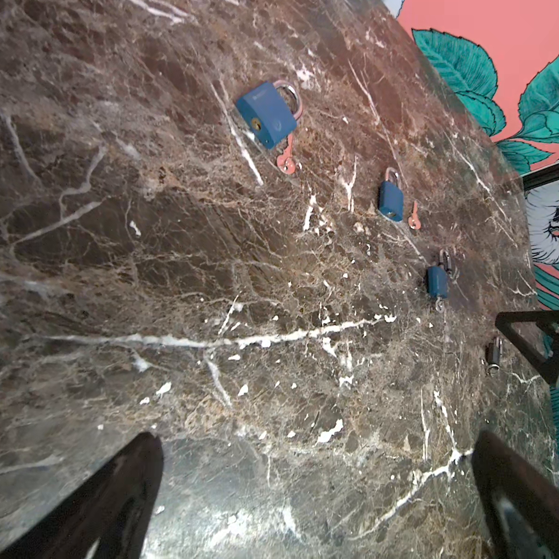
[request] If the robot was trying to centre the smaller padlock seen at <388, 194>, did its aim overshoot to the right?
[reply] no
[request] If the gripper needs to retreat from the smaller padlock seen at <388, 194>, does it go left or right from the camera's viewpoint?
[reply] left
